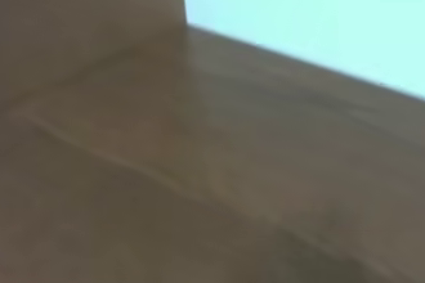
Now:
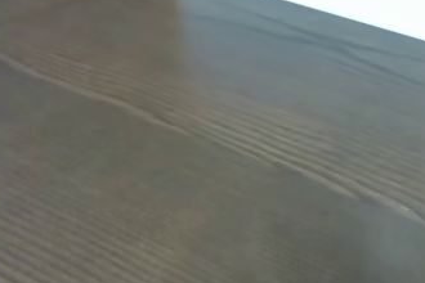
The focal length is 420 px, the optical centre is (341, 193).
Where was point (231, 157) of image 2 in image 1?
[238, 221]
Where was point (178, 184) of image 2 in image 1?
[195, 247]
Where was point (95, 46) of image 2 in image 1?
[119, 111]
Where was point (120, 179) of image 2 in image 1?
[146, 243]
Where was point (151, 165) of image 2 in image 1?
[171, 229]
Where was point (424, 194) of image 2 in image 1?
[402, 254]
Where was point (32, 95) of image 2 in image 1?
[69, 162]
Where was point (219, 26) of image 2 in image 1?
[227, 86]
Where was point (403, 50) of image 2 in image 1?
[392, 107]
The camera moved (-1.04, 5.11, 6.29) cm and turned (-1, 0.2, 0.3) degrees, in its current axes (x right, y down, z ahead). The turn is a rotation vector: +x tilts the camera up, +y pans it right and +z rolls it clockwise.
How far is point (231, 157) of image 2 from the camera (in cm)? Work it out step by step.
In image 1: (238, 221)
Lens distortion: small
Without the rotation = (238, 221) rotated by (1, -0.2, -0.3) degrees = (237, 214)
Parallax in y = 214 - 157 = 57 px
Pixels from centre = 214 - 193 = 21 px
Depth = (focal length * move down - pixels from centre * move ahead) / parallax = (420 * 5.11 - 21 * 6.29) / 57 = (2146.2 - 132.09) / 57 = 2014.11 / 57 = 35.3 cm
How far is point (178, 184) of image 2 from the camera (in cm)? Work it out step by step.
In image 1: (195, 247)
Lens distortion: small
Without the rotation = (195, 247) rotated by (1, -0.2, -0.3) degrees = (194, 240)
Parallax in y = 240 - 184 = 56 px
Pixels from centre = 240 - 193 = 47 px
Depth = (focal length * move down - pixels from centre * move ahead) / parallax = (420 * 5.11 - 47 * 6.29) / 56 = (2146.2 - 295.63) / 56 = 1850.57 / 56 = 33.0 cm
